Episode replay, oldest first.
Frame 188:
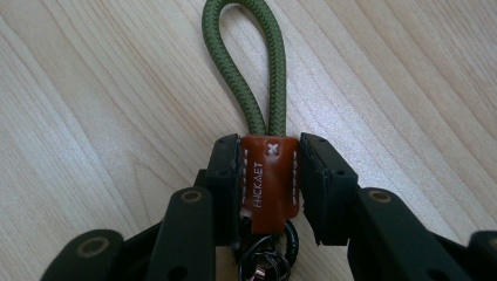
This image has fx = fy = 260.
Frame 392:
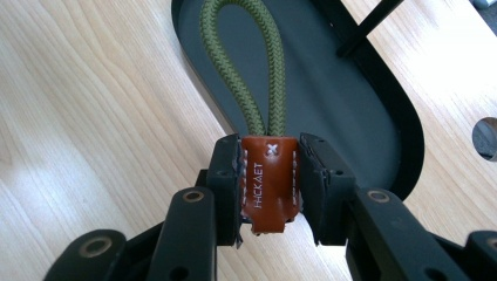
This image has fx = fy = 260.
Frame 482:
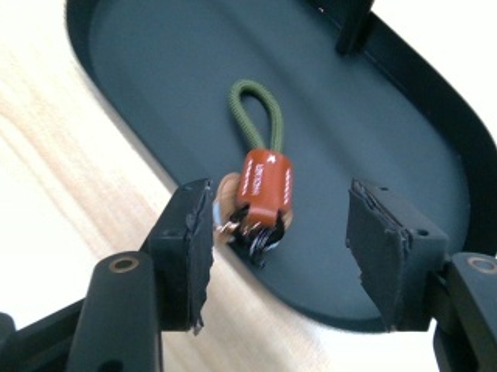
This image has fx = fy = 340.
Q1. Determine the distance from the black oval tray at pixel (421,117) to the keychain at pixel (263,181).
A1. Approx. 12.1 cm

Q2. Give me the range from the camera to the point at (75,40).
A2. Approx. 21.8 cm

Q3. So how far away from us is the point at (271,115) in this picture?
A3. Approx. 21.4 cm

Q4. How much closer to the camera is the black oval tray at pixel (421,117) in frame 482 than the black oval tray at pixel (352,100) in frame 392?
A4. 5.0 cm

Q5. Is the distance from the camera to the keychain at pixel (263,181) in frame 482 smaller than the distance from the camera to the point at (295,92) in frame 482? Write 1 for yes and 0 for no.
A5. 1

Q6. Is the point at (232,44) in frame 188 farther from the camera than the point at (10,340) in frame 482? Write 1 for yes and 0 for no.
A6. 1

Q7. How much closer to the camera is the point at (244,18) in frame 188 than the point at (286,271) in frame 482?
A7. 8.0 cm

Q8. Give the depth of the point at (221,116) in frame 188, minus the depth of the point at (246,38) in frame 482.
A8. -11.6 cm

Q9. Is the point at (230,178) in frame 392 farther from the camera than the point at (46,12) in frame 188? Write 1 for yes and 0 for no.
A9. 0

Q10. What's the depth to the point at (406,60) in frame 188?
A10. Approx. 11.2 cm

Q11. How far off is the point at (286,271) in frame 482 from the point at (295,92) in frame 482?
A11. Approx. 11.4 cm

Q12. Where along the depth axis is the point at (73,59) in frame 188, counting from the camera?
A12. Approx. 11.5 cm

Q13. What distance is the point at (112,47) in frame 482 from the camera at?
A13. Approx. 23.0 cm

